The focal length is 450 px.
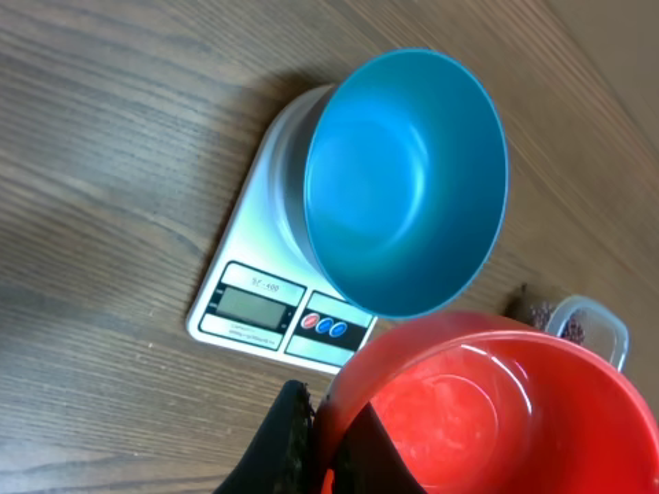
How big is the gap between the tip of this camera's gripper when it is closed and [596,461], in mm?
69

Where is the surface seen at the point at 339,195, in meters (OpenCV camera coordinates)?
(0.008, -0.038, 0.327)

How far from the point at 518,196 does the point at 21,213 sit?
1.491ft

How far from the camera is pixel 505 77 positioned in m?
0.453

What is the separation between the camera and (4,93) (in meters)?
0.245

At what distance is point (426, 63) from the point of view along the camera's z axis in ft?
0.890

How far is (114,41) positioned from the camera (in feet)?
0.882

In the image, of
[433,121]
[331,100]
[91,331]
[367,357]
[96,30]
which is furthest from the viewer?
[433,121]

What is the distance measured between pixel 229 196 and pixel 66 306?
0.413 feet

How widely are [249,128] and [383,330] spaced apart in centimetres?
21.9

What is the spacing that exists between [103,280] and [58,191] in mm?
61

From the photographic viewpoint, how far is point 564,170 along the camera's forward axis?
0.532 meters

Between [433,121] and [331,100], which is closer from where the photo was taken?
[331,100]

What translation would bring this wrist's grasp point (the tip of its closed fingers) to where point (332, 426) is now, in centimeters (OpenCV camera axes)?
(0.1, -0.4, -2.0)

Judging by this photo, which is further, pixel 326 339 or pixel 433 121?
pixel 326 339

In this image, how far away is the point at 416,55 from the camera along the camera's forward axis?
0.261 meters

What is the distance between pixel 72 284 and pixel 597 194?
0.601 m

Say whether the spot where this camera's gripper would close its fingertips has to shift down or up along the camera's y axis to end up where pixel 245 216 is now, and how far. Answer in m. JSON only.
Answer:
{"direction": "up", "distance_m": 0.055}

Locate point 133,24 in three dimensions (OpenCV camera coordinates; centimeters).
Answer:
(-12.0, -13.7, 27.2)

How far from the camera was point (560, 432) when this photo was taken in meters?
0.109

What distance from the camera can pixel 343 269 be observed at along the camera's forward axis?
32.4 cm

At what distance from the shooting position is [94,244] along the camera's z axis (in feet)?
0.916

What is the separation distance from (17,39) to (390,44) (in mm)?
263

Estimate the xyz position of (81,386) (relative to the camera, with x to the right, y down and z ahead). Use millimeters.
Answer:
(-161, 91, 288)

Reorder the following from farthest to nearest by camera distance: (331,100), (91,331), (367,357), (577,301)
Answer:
(577,301), (91,331), (331,100), (367,357)

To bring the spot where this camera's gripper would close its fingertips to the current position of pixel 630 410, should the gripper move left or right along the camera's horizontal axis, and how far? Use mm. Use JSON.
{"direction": "right", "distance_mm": 67}

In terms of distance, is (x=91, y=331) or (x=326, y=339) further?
(x=326, y=339)
